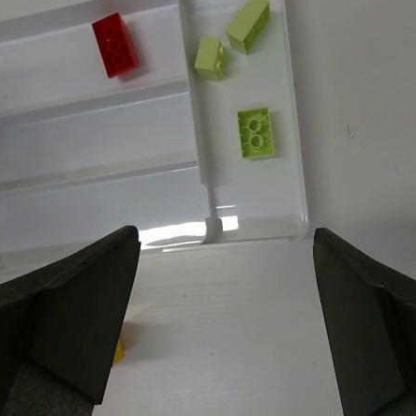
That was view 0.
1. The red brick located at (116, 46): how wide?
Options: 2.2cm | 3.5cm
3.5cm
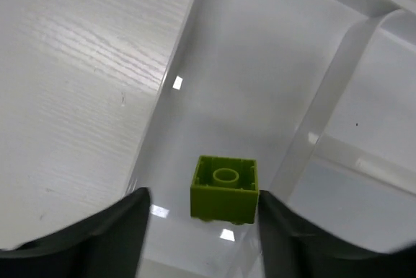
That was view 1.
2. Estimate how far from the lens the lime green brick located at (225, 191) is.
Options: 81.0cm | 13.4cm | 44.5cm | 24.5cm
13.4cm
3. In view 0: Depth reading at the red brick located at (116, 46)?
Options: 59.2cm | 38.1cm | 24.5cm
38.1cm
